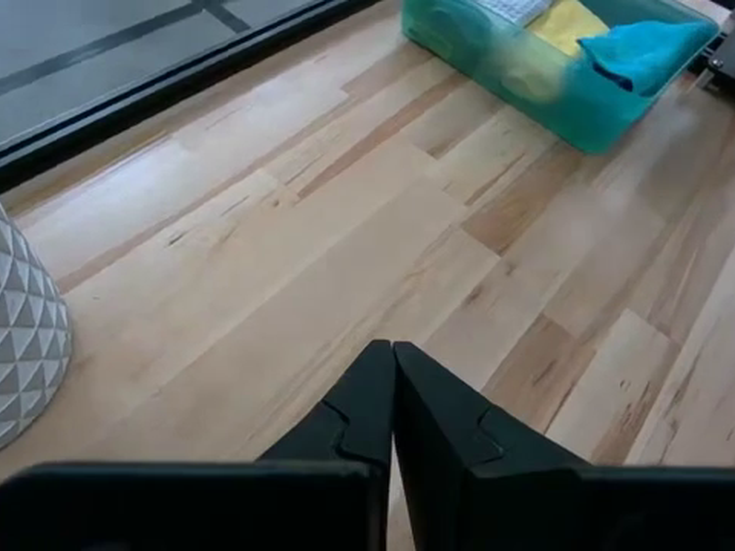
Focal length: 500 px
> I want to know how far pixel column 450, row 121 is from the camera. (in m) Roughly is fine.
Roughly 0.45 m from the viewpoint.
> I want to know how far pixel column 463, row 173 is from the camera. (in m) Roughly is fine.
Roughly 0.41 m from the viewpoint.
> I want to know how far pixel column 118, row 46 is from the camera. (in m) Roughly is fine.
Roughly 1.82 m from the viewpoint.
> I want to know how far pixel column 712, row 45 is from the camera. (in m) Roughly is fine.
Roughly 0.57 m from the viewpoint.
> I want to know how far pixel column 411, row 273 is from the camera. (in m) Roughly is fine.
Roughly 0.35 m from the viewpoint.
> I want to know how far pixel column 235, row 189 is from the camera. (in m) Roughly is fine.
Roughly 0.36 m from the viewpoint.
